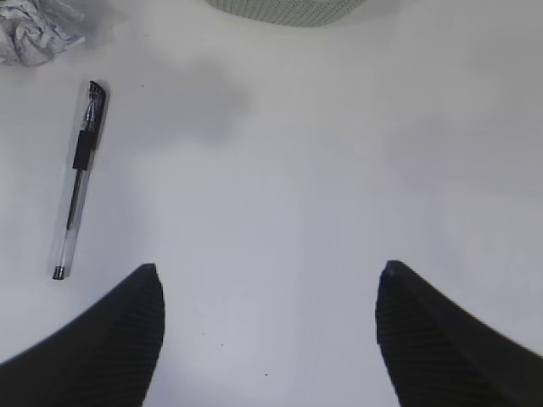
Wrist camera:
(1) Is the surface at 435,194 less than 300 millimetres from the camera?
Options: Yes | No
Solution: No
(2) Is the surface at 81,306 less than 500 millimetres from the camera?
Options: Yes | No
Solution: Yes
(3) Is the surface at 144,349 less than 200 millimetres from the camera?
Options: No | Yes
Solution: Yes
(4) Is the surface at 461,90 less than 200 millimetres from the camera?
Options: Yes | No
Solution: No
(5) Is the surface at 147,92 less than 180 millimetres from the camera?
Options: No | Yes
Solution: No
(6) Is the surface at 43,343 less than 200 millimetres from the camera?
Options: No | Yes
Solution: Yes
